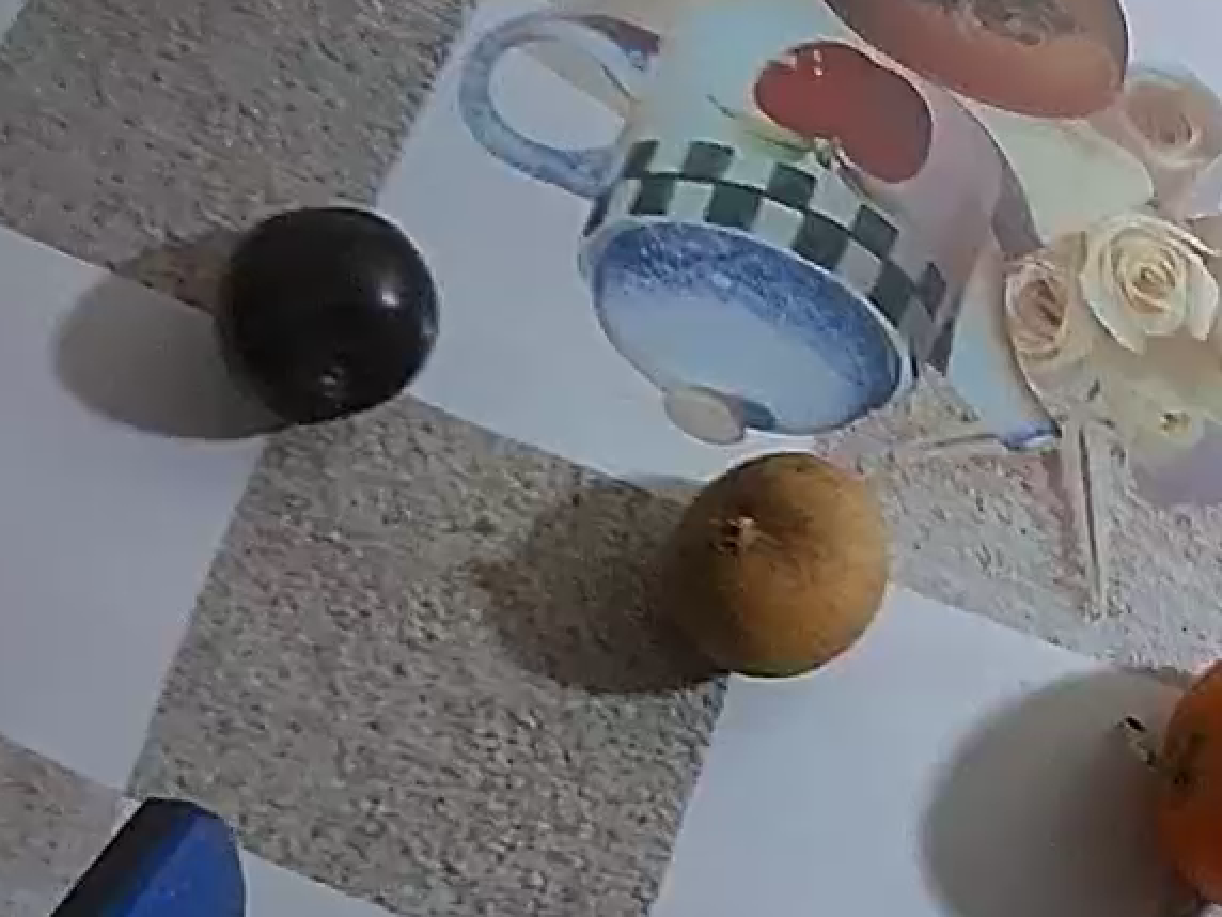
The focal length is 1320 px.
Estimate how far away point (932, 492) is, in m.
0.175
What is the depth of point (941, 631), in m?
0.171
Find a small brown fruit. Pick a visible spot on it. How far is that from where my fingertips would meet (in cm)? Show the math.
Where the fingertips would meet: at (772, 768), depth ≈ 13.1 cm
Small brown fruit: at (780, 546), depth ≈ 14.6 cm
Ahead = object depth − fingertip depth = 14.6 − 13.1 = 1.5 cm
Right of the fingertips ≈ 0.1 cm
Down from the fingertips ≈ -2.1 cm
Total distance = √(ahead² + right² + down²) = √(1.5² + 0.1² + (-2.1)²) = 2.6 cm
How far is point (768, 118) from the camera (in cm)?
18.4
